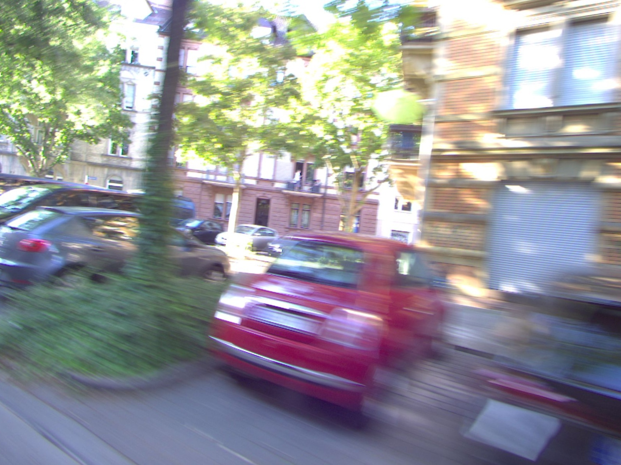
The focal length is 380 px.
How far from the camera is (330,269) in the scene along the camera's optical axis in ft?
13.2

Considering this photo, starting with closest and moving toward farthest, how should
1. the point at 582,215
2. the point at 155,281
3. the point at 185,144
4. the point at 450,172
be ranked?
the point at 155,281 → the point at 582,215 → the point at 450,172 → the point at 185,144

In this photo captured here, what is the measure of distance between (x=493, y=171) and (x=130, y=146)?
30.3 m

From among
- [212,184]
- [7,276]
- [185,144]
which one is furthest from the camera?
[212,184]

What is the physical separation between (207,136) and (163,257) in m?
9.28

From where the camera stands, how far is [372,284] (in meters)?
3.07

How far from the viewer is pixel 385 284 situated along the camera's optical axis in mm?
3171

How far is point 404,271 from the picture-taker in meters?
3.56

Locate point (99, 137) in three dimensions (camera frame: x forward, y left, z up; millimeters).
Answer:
(26117, 13943, 6062)

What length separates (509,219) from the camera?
884 centimetres

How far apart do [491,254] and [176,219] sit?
7431 millimetres

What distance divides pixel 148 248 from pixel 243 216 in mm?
28171

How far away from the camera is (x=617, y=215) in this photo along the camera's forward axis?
759 cm

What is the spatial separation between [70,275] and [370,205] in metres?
28.6

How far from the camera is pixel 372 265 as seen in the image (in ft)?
10.9

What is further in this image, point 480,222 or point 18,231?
point 480,222

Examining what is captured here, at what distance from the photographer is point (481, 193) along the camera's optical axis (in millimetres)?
9019

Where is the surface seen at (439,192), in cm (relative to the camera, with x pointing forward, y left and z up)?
(958, -327, 97)

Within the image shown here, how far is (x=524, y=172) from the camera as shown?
27.9ft

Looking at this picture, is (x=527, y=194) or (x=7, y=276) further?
(x=527, y=194)

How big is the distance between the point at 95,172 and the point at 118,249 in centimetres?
3010

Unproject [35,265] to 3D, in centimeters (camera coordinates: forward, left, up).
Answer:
(515, 359, -42)

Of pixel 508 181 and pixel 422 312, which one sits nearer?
pixel 422 312
